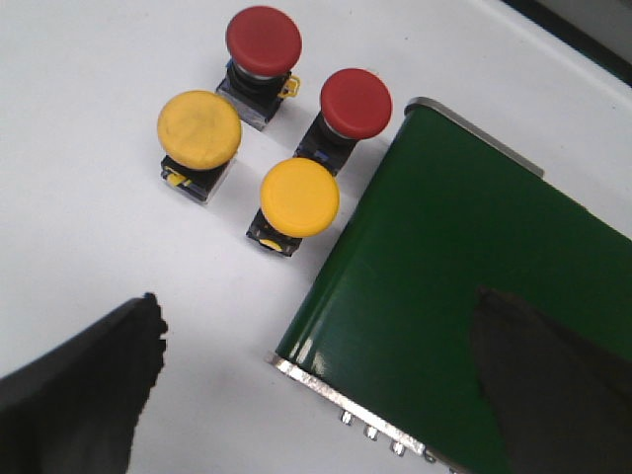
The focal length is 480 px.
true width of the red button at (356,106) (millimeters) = 37
